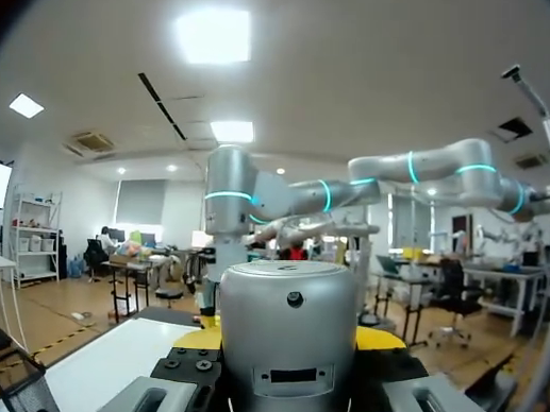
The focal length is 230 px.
What depth does the camera see the spot at column 454, row 122 at in feet? Roughly is fine. -> 7 ft
What depth does the camera see the spot at column 354, row 125 at in feet? Roughly is fine. -> 9 ft
What depth does the camera see the spot at column 182, row 225 at in feet? Roughly is fine. -> 16 ft
What depth does the camera see the spot at column 183, row 255 at in feet? Roughly is fine. -> 15 ft
What depth does the camera see the spot at column 148, row 250 at in feet? Roughly is fine. -> 7 ft
What depth does the camera see the spot at column 273, row 75 at in feet? Roughly is fine. -> 7 ft
Find the distance between the spot at column 423, row 340 and the camera. Report lengths in feet. Roughly is fine. -> 6 ft
